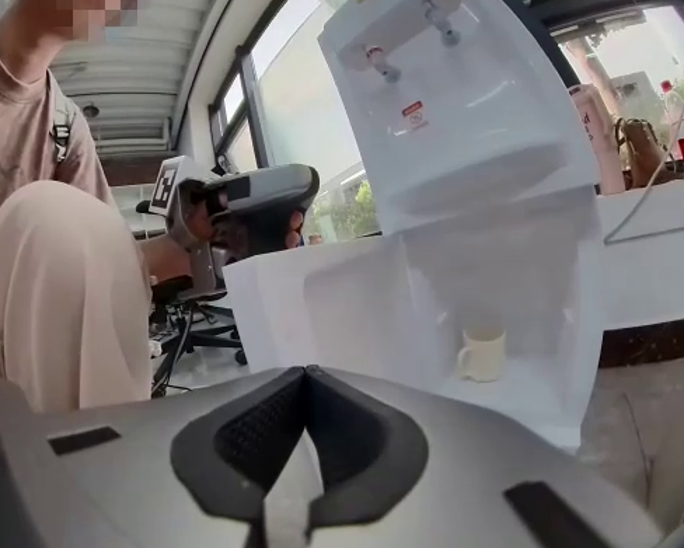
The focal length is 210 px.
The spot at pixel (331, 145) sits 108 cm from the camera.
Of the spot at pixel (115, 185) and the spot at pixel (267, 156), the camera is closer to the spot at pixel (267, 156).
Looking through the camera, the spot at pixel (332, 98) is about 96 cm away.
Along the camera's viewing axis, the spot at pixel (356, 230) is 117 cm out.
Seen from the camera, the spot at pixel (383, 79) lies at a depth of 28 cm.
